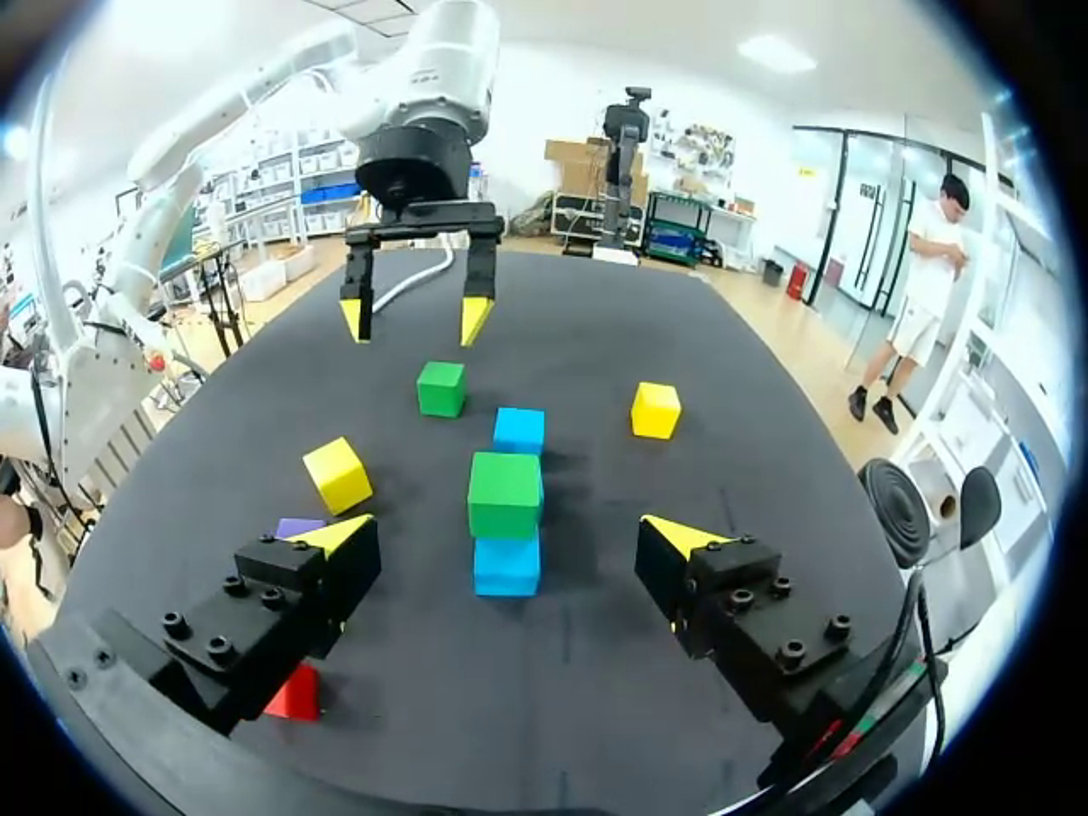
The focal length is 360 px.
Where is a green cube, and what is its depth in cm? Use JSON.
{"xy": [504, 483], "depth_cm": 15.2}
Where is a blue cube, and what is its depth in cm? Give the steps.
Location: (519, 425)
Edges: (496, 428), (543, 433)
Span in pixels = √((543 − 496)² + (433 − 428)²) = 47 px
Physical span ≈ 2.9 cm
Distance from the camera = focal length × physical span ÷ span in pixels = 360 × 2.9 ÷ 47 = 22.2 cm
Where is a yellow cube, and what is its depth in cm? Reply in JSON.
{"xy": [334, 466], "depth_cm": 18.4}
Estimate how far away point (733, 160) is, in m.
3.19
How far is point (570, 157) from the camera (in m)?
3.19
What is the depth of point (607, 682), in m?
0.12
